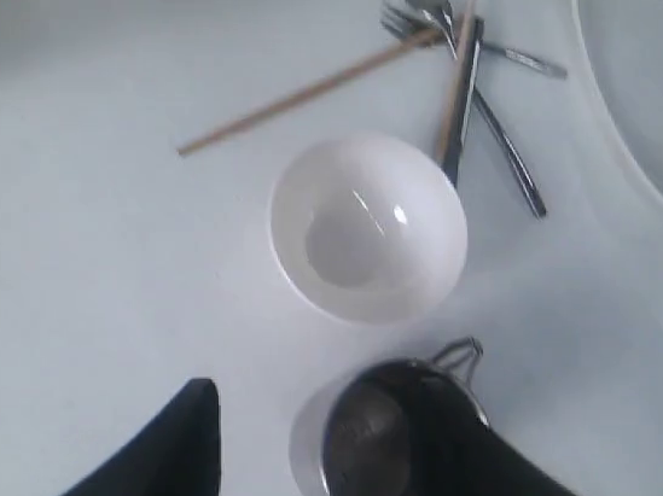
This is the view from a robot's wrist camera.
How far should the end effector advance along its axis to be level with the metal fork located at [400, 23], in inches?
14.2
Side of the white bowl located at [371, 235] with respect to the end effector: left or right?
right
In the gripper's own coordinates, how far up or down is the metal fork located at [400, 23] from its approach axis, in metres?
0.082 up
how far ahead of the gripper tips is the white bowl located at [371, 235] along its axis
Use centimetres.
24.1
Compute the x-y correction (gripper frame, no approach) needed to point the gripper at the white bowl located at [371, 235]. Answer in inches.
1.4 right / 1.5 down
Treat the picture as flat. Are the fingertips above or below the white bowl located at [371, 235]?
below
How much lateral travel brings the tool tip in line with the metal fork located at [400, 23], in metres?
0.064 right
